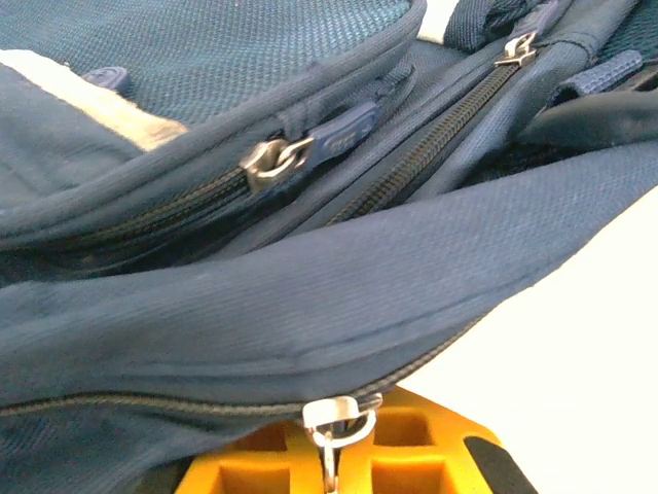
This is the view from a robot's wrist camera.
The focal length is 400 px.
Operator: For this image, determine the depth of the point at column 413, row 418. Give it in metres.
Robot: 0.070 m
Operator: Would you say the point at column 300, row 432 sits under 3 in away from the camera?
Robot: yes
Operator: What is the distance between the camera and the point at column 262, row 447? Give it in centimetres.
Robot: 6.6 cm
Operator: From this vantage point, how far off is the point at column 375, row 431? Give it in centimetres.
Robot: 7.1 cm
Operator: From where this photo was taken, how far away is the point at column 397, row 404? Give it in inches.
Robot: 2.8 in
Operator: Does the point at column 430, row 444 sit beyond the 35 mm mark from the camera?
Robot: yes
